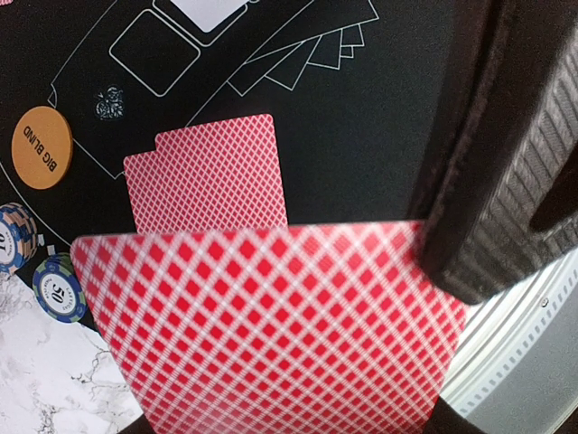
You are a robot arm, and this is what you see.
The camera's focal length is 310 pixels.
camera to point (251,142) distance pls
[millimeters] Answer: Somewhere near 153 millimeters.
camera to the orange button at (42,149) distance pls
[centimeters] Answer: Close to 13.1 centimeters.
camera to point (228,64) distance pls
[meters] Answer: Looks like 0.141 meters.
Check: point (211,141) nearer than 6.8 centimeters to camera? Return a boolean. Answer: false
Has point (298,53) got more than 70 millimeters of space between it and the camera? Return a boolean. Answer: true
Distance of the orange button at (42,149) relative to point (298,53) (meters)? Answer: It's about 0.155 meters.
